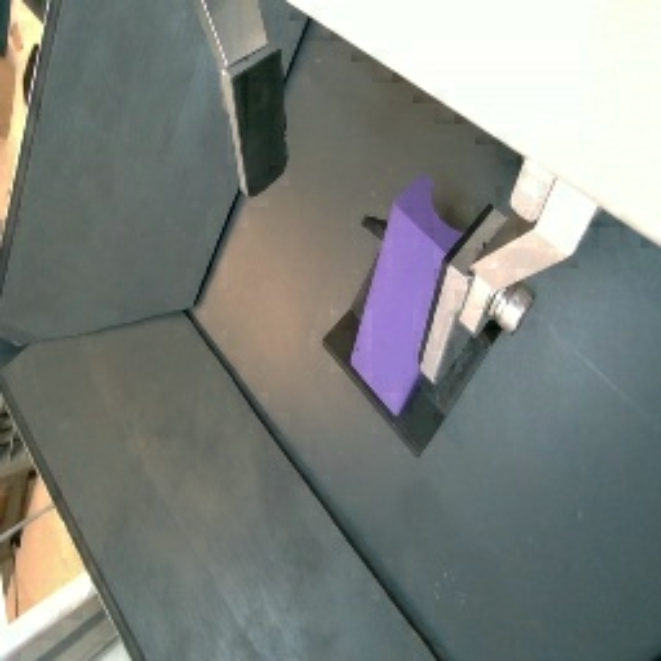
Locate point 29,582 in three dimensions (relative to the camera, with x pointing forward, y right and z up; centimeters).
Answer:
(138.2, -101.5, -65.4)

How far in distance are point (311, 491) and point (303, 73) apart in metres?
0.333

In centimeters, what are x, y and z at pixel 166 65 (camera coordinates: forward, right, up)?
(40.0, -15.6, 19.9)

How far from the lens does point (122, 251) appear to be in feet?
1.538

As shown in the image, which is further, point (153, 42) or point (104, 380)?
point (104, 380)

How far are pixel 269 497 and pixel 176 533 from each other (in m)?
0.100

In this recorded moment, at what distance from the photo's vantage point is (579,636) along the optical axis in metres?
0.333

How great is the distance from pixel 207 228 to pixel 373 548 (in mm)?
325

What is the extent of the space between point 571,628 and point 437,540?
11.7 cm

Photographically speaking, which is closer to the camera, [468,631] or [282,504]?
[468,631]

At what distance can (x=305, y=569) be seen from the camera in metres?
0.411

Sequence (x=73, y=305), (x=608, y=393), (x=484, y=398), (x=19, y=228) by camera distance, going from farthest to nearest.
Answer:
(x=73, y=305) → (x=19, y=228) → (x=484, y=398) → (x=608, y=393)

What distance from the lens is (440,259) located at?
24.5 cm

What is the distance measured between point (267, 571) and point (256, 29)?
0.381 meters

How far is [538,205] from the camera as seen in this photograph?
93 mm

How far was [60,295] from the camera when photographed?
1.579ft

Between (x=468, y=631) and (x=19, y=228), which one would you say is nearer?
(x=468, y=631)

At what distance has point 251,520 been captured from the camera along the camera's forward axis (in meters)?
0.427

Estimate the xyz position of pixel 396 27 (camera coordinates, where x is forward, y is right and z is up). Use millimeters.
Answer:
(80, 15, 45)

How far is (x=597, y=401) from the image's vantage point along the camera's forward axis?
0.314 metres

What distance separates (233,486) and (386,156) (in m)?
0.302

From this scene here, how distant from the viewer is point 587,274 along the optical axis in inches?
12.22

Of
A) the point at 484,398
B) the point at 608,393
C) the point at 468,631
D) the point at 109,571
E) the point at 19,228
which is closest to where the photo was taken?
the point at 608,393
